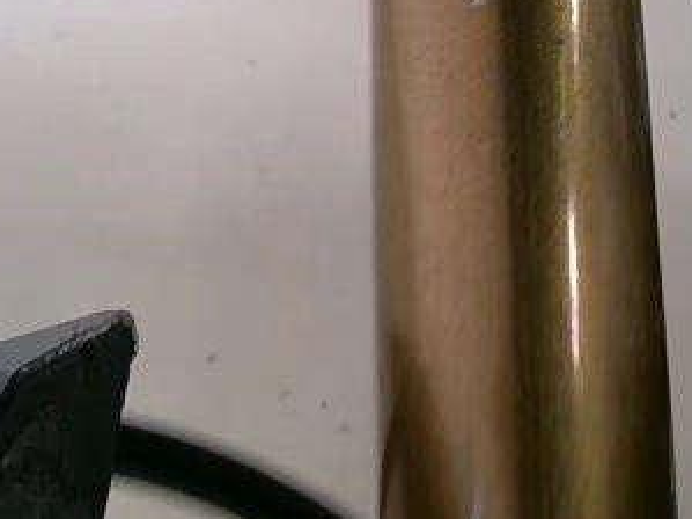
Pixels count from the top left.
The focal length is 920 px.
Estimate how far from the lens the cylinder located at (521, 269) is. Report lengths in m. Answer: 0.082 metres
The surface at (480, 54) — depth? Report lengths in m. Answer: 0.086 metres
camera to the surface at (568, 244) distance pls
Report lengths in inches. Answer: 3.3 inches
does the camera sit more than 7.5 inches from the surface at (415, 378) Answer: nope
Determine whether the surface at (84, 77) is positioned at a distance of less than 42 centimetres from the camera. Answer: yep
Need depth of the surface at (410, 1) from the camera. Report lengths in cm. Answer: 9.0 centimetres
